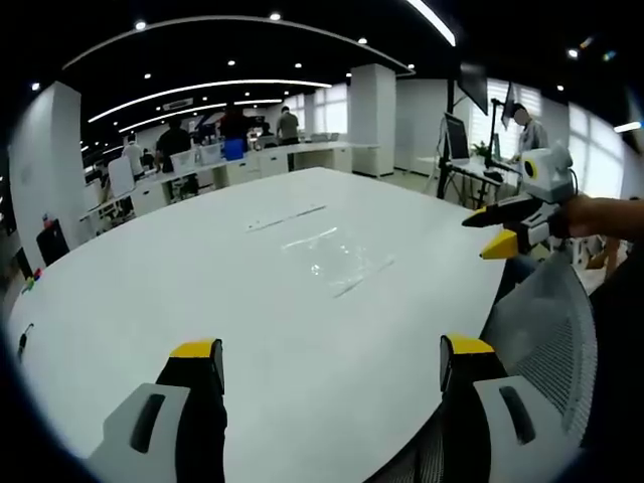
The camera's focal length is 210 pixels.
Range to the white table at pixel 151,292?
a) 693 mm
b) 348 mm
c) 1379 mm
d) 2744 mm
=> b)
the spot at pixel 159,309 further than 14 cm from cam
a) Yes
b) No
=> a)
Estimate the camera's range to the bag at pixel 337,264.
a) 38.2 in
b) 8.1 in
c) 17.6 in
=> c)
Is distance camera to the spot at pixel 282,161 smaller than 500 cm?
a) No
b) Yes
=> b)
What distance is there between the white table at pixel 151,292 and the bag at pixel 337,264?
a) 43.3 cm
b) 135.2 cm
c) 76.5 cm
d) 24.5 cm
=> a)
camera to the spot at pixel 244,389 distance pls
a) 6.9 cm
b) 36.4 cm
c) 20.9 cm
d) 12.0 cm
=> c)
